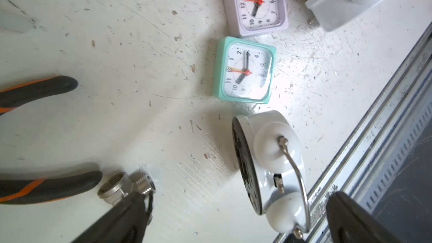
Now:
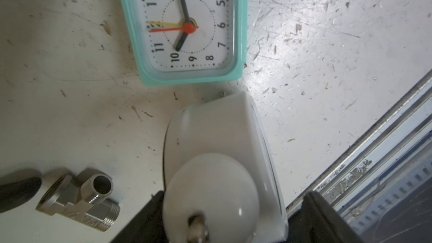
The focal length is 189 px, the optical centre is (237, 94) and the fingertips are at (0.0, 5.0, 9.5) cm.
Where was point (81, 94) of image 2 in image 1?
[161, 106]
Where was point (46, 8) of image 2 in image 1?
[165, 52]
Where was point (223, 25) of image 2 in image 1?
[261, 75]
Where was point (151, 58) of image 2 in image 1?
[224, 85]
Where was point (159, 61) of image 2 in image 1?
[226, 88]
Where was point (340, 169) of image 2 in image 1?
[318, 192]
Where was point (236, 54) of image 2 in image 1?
[268, 90]
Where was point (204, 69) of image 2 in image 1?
[249, 96]
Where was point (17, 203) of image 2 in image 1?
[85, 188]
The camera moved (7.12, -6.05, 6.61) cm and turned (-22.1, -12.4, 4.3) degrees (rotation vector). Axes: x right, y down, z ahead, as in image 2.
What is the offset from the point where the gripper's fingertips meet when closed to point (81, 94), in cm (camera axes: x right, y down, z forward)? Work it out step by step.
Same point in image 1: (161, 106)
Lens distortion: small
With the camera's turn undone = (161, 106) rotated by (22.1, 12.4, -4.3) degrees = (202, 36)
Shift in x = 202 - 81 = 121 px
Pixels from centre = 202 - 237 = -35 px
Depth = (focal length * move right - pixels from centre * move ahead) / shift = (189 * 7.12 - (-35) * 6.61) / 121 = (1345.68 - (-231.35)) / 121 = 1577.03 / 121 = 13.0 cm
Right of the camera = (x - centre x) * depth / focal length = (81 - 237) * 13.0 / 189 = -10.7 cm
Down from the camera = (y - centre y) * depth / focal length = (94 - 94) * 13.0 / 189 = 0.0 cm
From the fingertips = (right, down, depth) - fingertips = (-10.7, 0.0, 13.0) - (0.0, 5.0, 9.5) = (-10.7, -5.0, 3.5) cm
Between the fingers? no
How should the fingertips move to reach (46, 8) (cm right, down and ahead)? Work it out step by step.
Same point in image 1: (165, 52)
Lens distortion: small
With the camera's turn undone = (165, 52) rotated by (22.1, 12.4, -4.3) degrees = (195, -26)
Shift in x = 195 - 46 = 149 px
Pixels from centre = 195 - 237 = -42 px
Depth = (focal length * move right - pixels from centre * move ahead) / shift = (189 * 7.12 - (-42) * 6.61) / 149 = (1345.68 - (-277.62)) / 149 = 1623.3 / 149 = 10.9 cm
Right of the camera ~ -11.1 cm
Down from the camera ~ -4.7 cm
From the fingertips = (right, down, depth) - fingertips = (-11.1, -4.7, 10.9) - (0.0, 5.0, 9.5) = (-11.1, -9.7, 1.4) cm
Between the fingers? no
